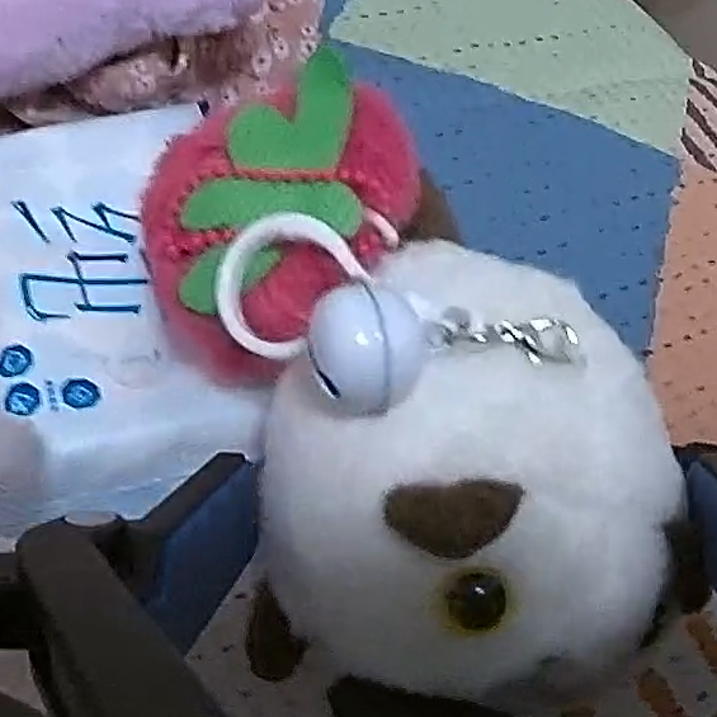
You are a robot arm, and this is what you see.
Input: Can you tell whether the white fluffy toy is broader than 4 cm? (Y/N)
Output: Y.
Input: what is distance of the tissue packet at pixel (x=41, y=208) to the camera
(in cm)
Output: Roughly 21.1 cm.
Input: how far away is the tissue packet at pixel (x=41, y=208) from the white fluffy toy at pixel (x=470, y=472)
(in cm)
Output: Roughly 13.4 cm.
